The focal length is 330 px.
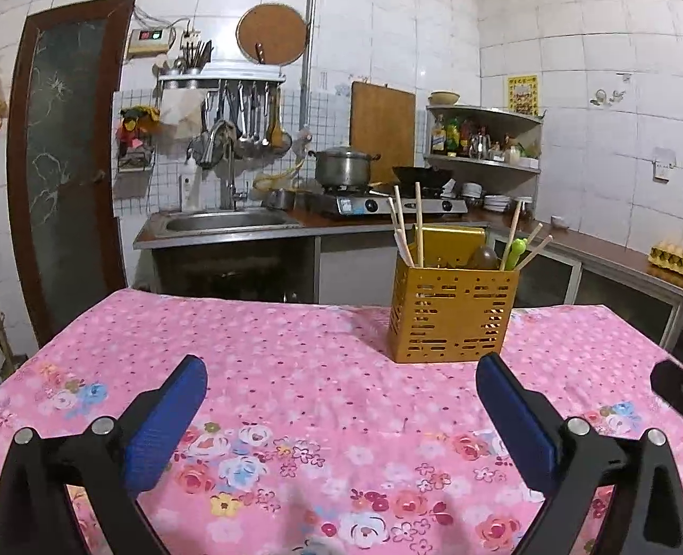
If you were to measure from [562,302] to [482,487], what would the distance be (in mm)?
1250

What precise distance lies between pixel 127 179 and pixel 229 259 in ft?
2.33

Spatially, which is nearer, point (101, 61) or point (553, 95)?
point (101, 61)

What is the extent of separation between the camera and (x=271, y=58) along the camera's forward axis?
1.29 metres

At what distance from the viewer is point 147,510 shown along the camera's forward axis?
6.77 inches

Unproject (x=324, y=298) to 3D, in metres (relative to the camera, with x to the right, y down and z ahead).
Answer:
(-0.065, 0.080, 1.261)

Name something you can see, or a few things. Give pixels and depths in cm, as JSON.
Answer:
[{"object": "tabletop", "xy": [287, 353], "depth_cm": 40.9}]

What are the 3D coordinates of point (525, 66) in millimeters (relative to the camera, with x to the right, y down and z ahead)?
(1195, -1342, 1542)

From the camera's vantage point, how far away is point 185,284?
1.04 meters

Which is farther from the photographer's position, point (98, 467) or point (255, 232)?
point (255, 232)

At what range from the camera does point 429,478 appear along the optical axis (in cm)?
23.4

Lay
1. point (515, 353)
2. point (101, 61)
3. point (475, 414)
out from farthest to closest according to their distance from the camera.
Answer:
point (101, 61) > point (515, 353) > point (475, 414)

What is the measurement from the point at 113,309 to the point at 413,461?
20.09 inches

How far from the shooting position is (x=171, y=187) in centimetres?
132.1

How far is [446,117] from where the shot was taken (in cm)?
175.9

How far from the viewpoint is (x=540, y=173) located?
1.67 m

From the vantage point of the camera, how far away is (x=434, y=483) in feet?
0.74

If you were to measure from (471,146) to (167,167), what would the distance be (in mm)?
1592
